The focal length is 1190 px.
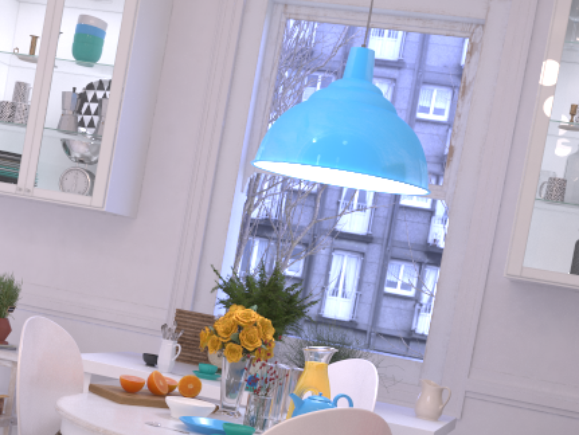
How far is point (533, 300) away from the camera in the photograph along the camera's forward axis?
17.3 feet

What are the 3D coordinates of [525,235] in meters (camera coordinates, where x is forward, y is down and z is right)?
(4.93, 0.08, 0.96)

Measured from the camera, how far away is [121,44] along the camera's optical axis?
5447 mm

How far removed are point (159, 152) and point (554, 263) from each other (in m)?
1.98

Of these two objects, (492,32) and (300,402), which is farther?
(492,32)

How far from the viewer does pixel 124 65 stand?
214 inches

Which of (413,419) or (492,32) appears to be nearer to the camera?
(413,419)

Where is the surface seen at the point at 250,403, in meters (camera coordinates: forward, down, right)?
(3.35, 0.53, -0.11)

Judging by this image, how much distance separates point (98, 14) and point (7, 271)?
1385 mm

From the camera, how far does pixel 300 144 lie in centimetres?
353

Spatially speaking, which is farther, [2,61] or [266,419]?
[2,61]

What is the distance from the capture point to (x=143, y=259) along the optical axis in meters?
5.75

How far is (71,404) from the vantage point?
3252 millimetres

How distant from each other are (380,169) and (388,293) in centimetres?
537

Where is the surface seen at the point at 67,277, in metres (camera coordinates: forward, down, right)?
(5.84, 0.29, -1.10)

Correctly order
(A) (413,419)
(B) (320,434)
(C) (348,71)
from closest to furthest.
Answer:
1. (B) (320,434)
2. (C) (348,71)
3. (A) (413,419)

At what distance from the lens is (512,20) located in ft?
17.8

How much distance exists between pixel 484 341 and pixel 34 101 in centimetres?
233

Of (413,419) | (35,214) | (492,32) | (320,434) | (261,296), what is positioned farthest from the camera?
(35,214)

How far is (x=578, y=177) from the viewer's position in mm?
4902

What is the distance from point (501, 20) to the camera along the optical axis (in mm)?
5469

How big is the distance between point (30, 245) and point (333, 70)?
1722mm

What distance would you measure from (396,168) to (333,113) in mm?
247
